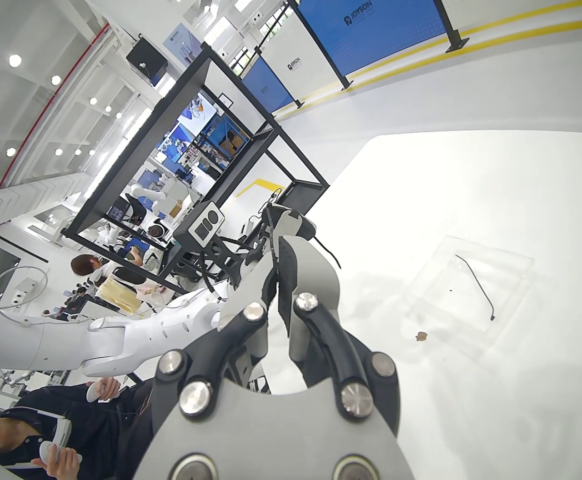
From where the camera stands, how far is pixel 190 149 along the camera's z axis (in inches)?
143.97

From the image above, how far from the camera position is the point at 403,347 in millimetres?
282

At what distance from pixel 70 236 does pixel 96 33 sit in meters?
5.38

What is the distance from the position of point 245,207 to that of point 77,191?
13.645 ft

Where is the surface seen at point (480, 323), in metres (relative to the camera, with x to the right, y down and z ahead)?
(0.219, 0.091, 0.239)

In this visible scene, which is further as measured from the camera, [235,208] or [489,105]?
[235,208]

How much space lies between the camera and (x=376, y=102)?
2.20 m

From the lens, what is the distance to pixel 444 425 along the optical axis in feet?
0.70

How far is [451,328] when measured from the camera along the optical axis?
0.26 m

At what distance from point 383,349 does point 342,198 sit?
0.36 m

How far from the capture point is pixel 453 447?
0.20m

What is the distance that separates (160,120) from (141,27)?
3.80 metres

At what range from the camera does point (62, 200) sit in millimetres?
4257

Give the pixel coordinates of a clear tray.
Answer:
[454,314]

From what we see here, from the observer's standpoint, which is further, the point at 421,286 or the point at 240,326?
the point at 421,286

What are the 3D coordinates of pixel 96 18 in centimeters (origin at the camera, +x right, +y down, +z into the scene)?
(-325.0, -388.0, 331.9)

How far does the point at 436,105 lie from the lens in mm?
1524

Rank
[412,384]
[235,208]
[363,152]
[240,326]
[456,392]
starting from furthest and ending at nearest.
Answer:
1. [235,208]
2. [363,152]
3. [412,384]
4. [456,392]
5. [240,326]
